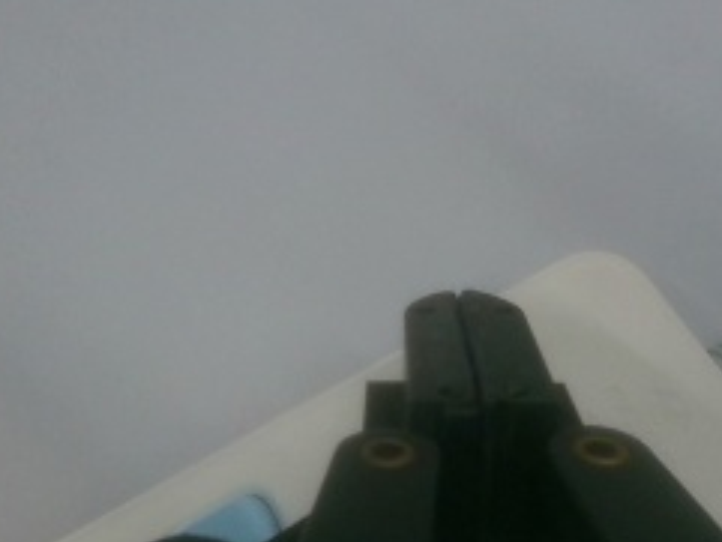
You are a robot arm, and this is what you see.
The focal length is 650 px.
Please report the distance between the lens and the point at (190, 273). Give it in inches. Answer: Around 6.7 inches.
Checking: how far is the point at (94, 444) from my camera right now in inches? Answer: Around 6.0 inches.
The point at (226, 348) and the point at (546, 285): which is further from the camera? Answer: The point at (226, 348).
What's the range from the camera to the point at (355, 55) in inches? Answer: Around 7.7 inches.
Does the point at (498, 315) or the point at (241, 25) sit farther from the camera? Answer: The point at (241, 25).
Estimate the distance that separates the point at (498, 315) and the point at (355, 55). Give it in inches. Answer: Around 4.8 inches.
